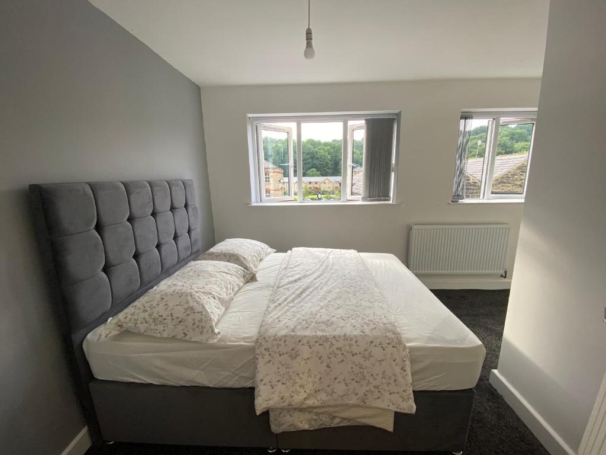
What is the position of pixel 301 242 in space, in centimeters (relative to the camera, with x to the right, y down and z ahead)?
(-2, 19, 290)

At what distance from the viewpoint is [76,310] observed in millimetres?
1064

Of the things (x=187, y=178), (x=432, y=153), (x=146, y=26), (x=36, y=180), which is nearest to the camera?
(x=36, y=180)

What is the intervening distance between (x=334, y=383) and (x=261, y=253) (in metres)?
1.35

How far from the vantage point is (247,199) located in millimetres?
2787

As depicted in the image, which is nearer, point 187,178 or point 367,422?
point 367,422

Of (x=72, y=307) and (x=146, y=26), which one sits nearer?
(x=72, y=307)

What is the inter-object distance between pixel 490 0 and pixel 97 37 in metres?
2.28

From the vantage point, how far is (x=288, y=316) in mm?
1274

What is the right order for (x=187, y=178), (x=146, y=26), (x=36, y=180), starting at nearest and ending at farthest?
1. (x=36, y=180)
2. (x=146, y=26)
3. (x=187, y=178)

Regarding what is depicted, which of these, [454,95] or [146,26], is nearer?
[146,26]

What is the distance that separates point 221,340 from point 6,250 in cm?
94

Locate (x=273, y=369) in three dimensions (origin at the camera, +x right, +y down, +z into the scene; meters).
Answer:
(-0.14, 0.66, 1.06)

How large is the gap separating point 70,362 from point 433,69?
342cm

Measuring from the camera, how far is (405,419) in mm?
1119

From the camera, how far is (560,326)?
1188 mm

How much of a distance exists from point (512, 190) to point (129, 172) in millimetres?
4098

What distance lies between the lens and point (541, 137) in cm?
127

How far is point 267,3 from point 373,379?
2.08 metres

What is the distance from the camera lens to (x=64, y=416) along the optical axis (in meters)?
1.14

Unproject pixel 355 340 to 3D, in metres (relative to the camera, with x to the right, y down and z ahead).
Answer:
(0.25, 0.53, 1.09)

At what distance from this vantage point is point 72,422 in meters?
1.18

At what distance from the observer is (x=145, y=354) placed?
1.15 meters
